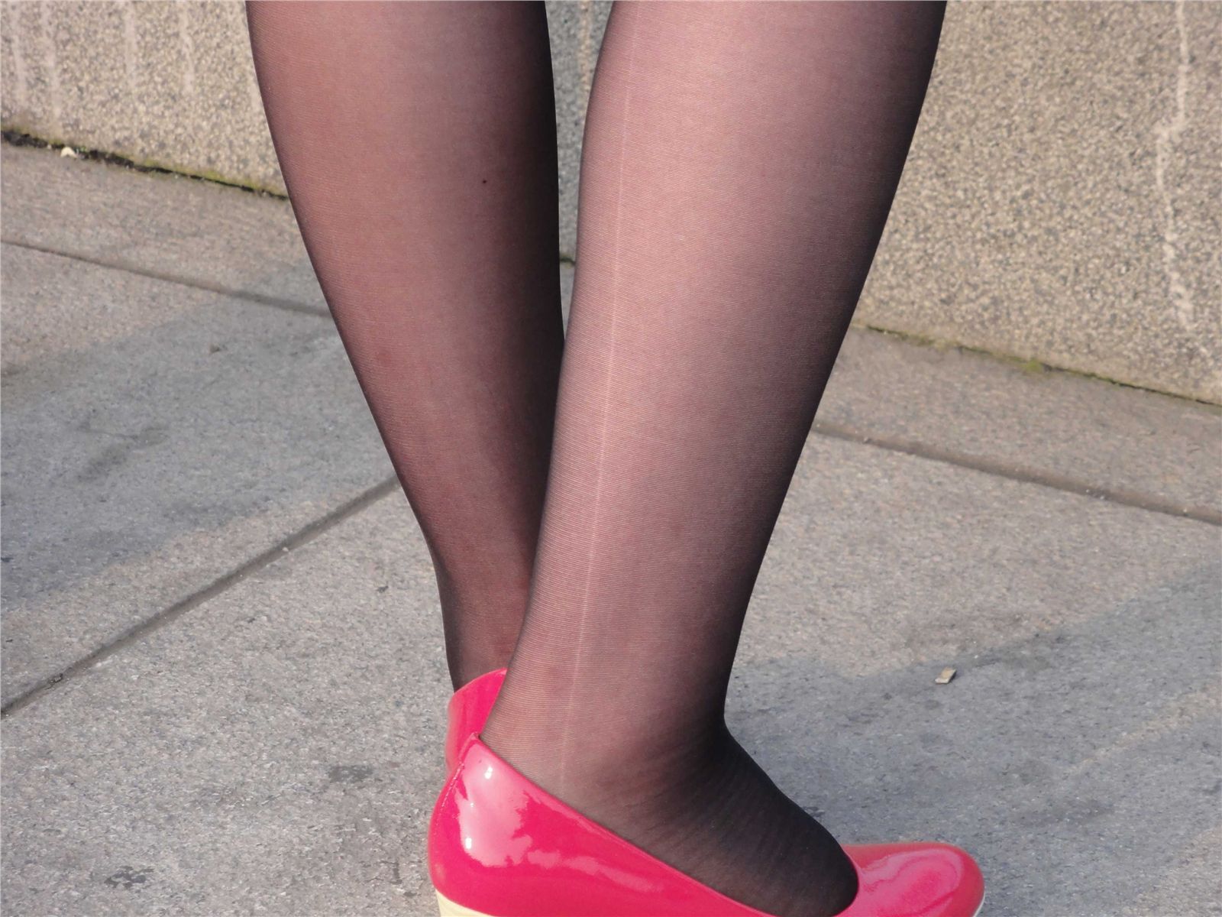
| camera-to-red patent shoe located at (470, 712) distance (inches) | 36 |
